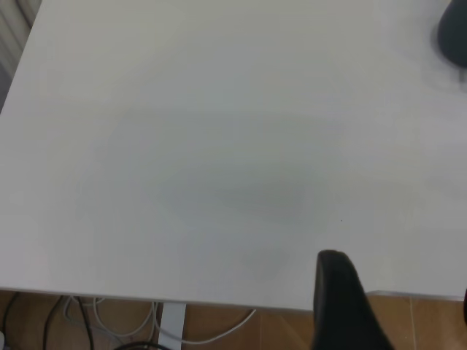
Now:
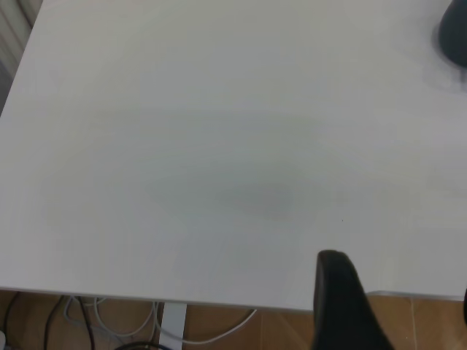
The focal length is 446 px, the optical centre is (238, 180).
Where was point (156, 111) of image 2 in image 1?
[156, 111]
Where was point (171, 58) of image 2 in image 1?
[170, 58]
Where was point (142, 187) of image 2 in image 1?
[142, 187]
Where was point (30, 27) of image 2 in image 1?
[29, 27]
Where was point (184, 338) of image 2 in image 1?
[183, 338]
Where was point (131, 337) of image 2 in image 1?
[130, 338]
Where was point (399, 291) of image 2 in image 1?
[399, 291]
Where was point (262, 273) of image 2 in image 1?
[262, 273]
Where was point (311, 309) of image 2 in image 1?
[311, 309]
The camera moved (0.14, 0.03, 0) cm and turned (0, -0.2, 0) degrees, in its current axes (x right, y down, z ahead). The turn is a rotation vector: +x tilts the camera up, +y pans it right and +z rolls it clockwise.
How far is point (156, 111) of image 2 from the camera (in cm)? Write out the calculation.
In image 1: (156, 111)
Lens distortion: small
With the camera's turn undone = (156, 111) rotated by (0, 0.2, 0) degrees = (158, 111)
Disparity in x = 158 − 156 = 2 px, too small to triangulate
Depth ≈ 54.5 cm
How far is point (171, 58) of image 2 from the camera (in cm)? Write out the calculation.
In image 1: (170, 58)
Lens distortion: small
With the camera's turn undone = (170, 58) rotated by (0, 0.2, 0) degrees = (172, 58)
Disparity in x = 172 − 171 = 1 px, too small to triangulate
Depth ≈ 58.0 cm
